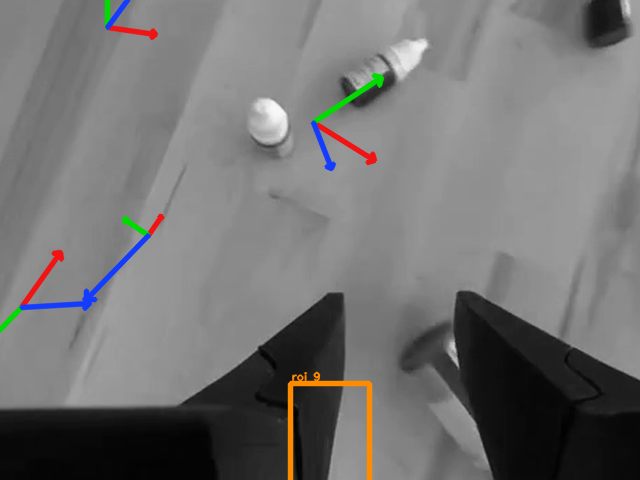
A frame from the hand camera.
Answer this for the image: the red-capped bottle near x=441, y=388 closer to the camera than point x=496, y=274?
yes
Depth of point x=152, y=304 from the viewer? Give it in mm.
227 mm, roughly.
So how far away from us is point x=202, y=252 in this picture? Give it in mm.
About 229 mm.
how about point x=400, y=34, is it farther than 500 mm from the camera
no
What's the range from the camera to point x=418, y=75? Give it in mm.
The camera is 233 mm from point x=418, y=75.
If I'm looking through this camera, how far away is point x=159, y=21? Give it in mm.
About 238 mm.
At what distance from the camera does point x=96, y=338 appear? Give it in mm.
Depth: 227 mm.
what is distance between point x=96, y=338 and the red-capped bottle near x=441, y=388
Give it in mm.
Best guess: 164 mm.
